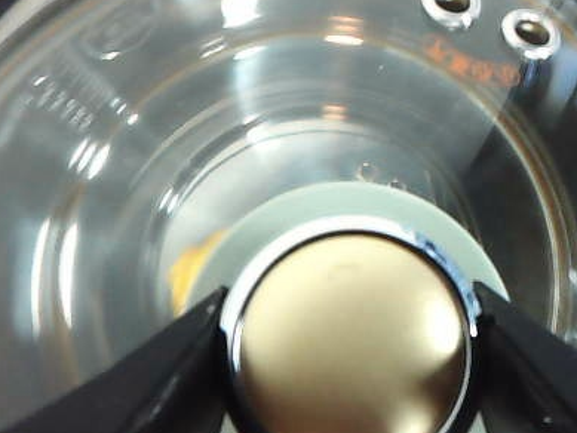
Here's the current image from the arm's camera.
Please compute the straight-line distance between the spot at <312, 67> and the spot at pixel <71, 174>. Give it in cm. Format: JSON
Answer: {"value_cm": 6.2}
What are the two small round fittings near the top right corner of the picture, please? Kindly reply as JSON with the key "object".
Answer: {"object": "rivets"}
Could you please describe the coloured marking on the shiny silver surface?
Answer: It is a small, blurry reddish-orange marking that looks like a short row of characters.
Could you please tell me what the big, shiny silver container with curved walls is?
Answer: A metal pot
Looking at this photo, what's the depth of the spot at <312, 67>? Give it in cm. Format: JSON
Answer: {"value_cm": 16.4}
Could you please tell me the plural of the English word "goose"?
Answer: Geese
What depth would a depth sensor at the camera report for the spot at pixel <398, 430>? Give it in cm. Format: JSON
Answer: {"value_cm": 10.5}
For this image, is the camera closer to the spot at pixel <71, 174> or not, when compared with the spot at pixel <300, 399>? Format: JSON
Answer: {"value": false}
